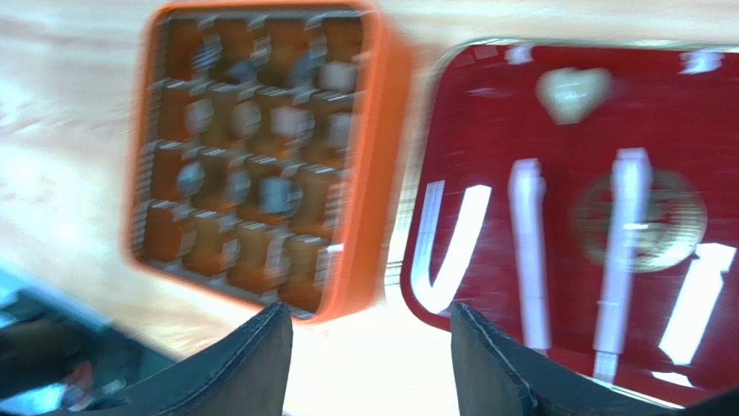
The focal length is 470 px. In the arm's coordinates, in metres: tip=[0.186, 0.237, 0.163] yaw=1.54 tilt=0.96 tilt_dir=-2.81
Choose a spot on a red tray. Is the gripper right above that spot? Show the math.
Red tray: at (730, 110)
Where the gripper would land: (483, 287)
Gap right in the picture ≈ 0.120 m
Gap up in the picture ≈ 0.088 m
Picture right, in the arm's axes = (cos(yaw), sin(yaw)) = (cos(1.54), sin(1.54)) = (0.031, 1.000)
Picture up, in the arm's axes = (-sin(yaw), cos(yaw)) = (-1.000, 0.031)
Move = gap right × picture right + gap up × picture up = 0.120 × (0.031, 1.000) + 0.088 × (-1.000, 0.031) = (-0.084, 0.123) m
New position = tip + move = (0.186, 0.237) + (-0.084, 0.123) = (0.102, 0.360) m
Length of the move = √((-0.084)² + 0.123²) = 0.149 m
Lined up (within 0.02 m)? 0.149 ≥ 0.02, so no
